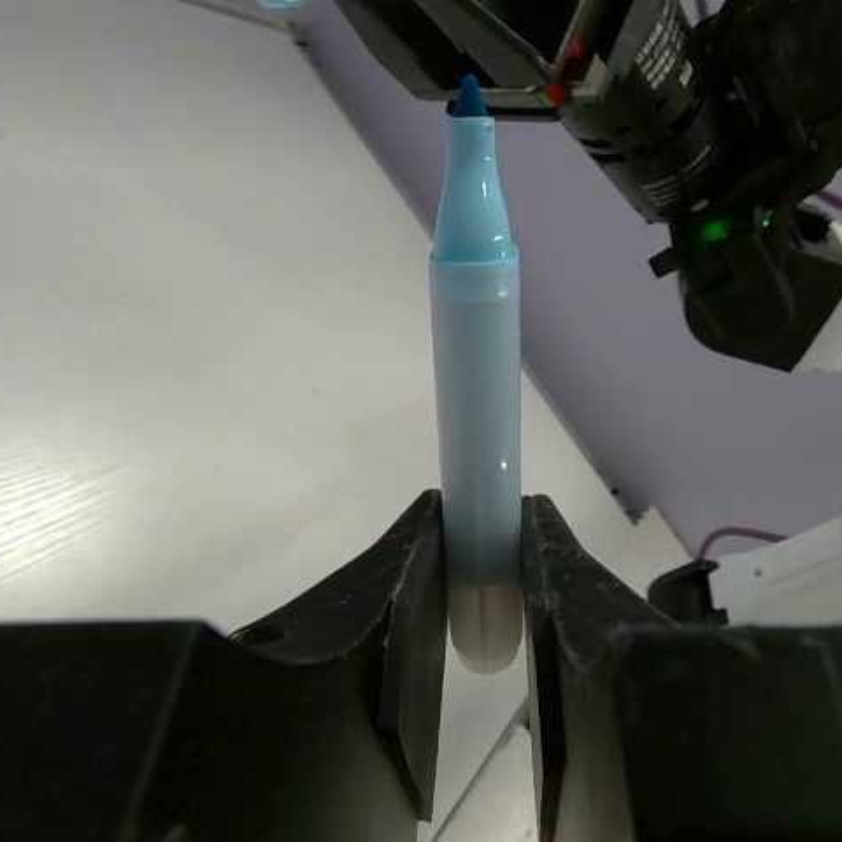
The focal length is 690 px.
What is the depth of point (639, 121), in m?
0.244
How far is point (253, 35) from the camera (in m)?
0.732
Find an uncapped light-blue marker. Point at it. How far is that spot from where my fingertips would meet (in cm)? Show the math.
Where the fingertips would meet: at (486, 506), depth ≈ 14.9 cm
Uncapped light-blue marker: at (478, 351), depth ≈ 11.0 cm
Forward = object depth − fingertip depth = 11.0 − 14.9 = -3.9 cm
Right of the fingertips ≈ 0.0 cm
Down from the fingertips ≈ -2.9 cm
Total distance = √(forward² + right² + down²) = √((-3.9)² + 0.0² + (-2.9)²) = 4.9 cm
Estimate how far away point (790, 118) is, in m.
0.253
